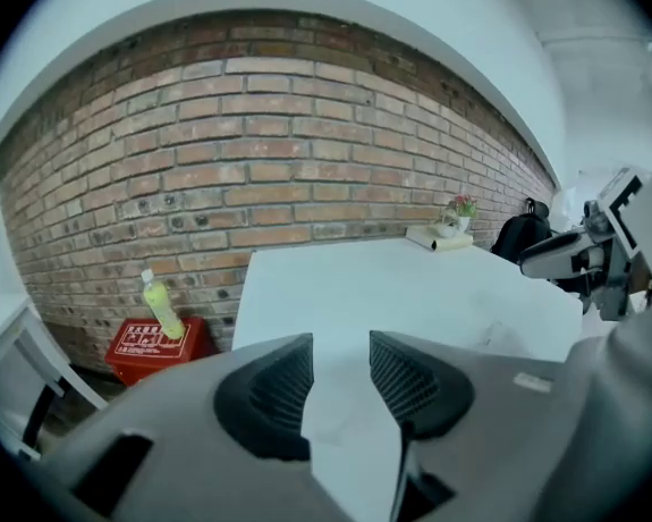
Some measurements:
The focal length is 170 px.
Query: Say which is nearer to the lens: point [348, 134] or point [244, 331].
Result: Point [244, 331].
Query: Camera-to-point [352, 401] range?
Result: 14.9 centimetres.
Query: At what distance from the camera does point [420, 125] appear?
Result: 43.7 centimetres.
